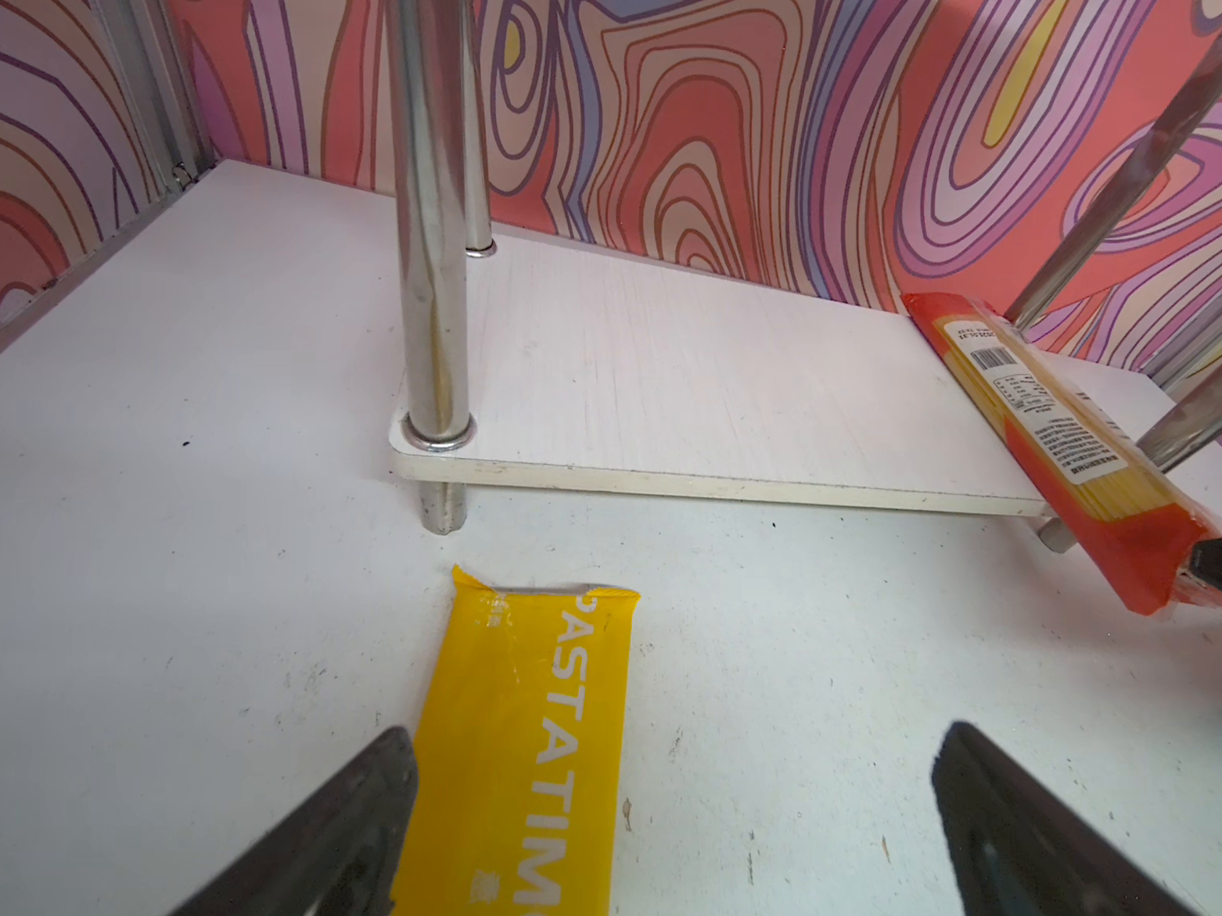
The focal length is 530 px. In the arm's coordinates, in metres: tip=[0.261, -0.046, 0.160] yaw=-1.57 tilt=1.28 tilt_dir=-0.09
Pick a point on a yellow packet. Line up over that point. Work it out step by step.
Yellow packet: at (507, 855)
Spot straight below the gripper: (558, 899)
Offset right in the image ≈ -0.019 m
Offset up in the image ≈ 0.011 m
Image right, in the arm's axes = (cos(yaw), sin(yaw)) = (cos(-1.57), sin(-1.57)) = (0.001, -1.000)
Image up, in the arm's axes = (-sin(yaw), cos(yaw)) = (1.000, 0.001)
Move = offset right × image right + offset up × image up = -0.019 × (0.001, -1.000) + 0.011 × (1.000, 0.001) = (0.011, 0.019) m
New position = tip + move = (0.261, -0.046) + (0.011, 0.019) = (0.272, -0.027) m
Distance to move = √(0.011² + 0.019²) = 0.022 m
Lined up to begin with (within 0.02 m)? 0.022 ≥ 0.02, so no
